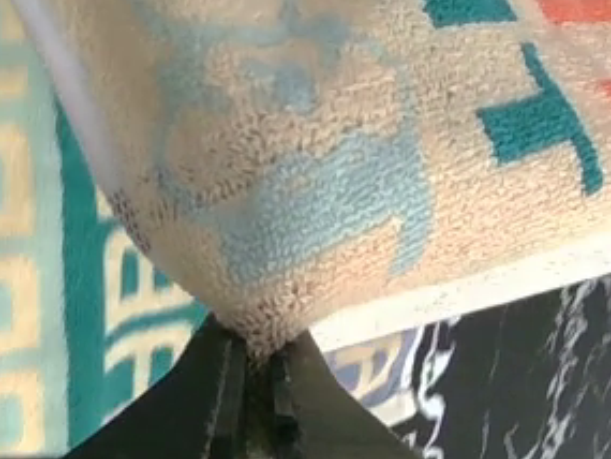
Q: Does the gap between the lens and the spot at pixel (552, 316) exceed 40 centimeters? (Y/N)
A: Y
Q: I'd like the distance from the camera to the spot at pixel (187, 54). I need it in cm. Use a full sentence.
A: From where the picture was taken, the spot at pixel (187, 54) is about 13.7 centimeters away.
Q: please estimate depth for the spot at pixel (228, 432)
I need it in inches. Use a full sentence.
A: The spot at pixel (228, 432) lies at roughly 3.4 inches from the camera.
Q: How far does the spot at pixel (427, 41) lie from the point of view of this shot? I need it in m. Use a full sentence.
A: The estimated depth of the spot at pixel (427, 41) from the camera is 0.169 meters.
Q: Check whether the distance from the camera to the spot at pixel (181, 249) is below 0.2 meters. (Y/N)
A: Y
